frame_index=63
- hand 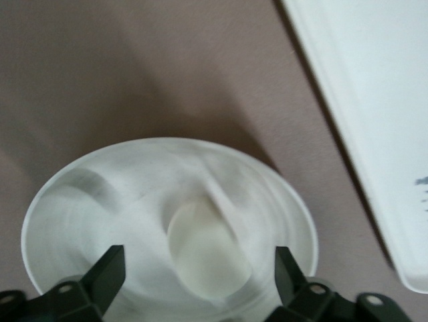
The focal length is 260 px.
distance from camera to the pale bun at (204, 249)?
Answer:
6.8 inches
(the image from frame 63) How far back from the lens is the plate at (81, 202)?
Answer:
6.7 inches
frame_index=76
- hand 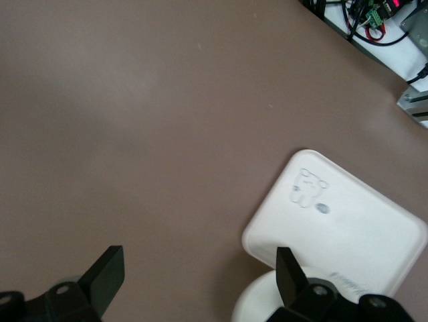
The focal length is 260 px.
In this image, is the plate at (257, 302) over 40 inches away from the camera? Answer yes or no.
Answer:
no
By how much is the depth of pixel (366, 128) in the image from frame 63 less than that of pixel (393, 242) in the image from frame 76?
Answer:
13.3 inches
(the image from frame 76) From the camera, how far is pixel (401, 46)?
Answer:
18.9 inches
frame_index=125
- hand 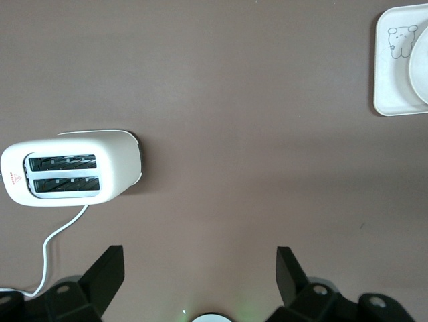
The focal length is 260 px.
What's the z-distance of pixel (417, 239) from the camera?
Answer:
25.2 inches
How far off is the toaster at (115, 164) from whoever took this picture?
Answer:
19.2 inches
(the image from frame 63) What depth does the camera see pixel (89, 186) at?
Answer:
6.5 inches
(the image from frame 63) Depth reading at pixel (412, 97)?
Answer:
6.0 inches
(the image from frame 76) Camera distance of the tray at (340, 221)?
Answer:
19.2 inches
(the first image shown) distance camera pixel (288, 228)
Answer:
7.4 inches
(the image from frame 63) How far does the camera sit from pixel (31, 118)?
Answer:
6.1 inches
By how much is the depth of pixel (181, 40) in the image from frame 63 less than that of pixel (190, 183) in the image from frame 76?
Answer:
12.9 inches
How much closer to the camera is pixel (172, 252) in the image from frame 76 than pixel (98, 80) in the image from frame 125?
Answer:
5.0 inches
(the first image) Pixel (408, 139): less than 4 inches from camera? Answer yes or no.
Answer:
no
